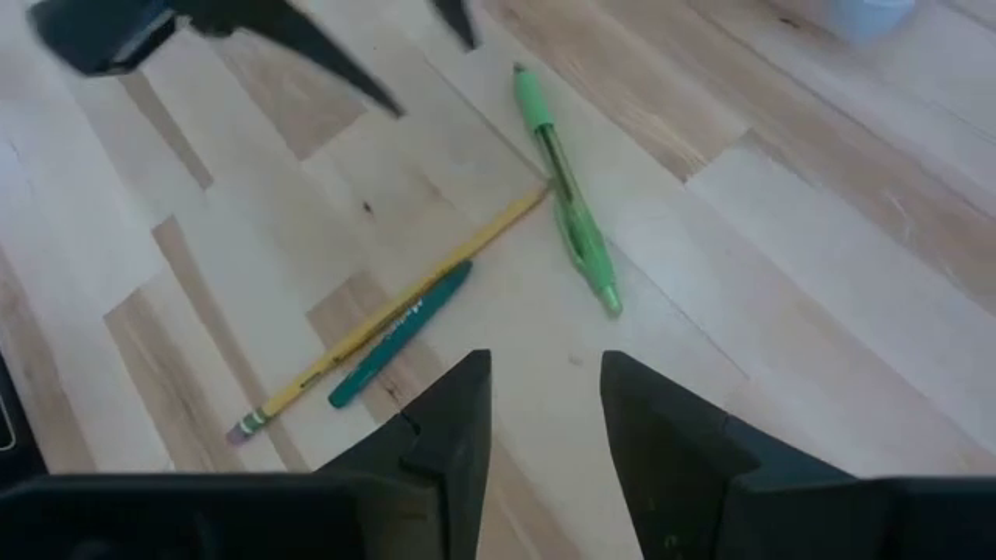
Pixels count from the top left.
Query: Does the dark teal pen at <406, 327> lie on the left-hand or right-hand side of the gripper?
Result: Confirmed: left.
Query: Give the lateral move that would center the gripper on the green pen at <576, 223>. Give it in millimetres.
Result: Probably 25 mm right.
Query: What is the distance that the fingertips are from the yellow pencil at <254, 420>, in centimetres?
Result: approx 18.1 cm
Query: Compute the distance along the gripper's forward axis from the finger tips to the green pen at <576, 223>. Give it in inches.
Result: Looks like 5.4 in.
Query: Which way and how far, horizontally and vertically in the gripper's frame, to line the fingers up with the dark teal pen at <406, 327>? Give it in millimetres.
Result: Move 53 mm left and 45 mm down.
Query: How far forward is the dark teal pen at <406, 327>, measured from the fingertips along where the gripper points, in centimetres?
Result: Close to 11.5 cm.
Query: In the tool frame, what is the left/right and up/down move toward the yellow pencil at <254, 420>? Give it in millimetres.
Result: The gripper should go 124 mm left and 86 mm down.
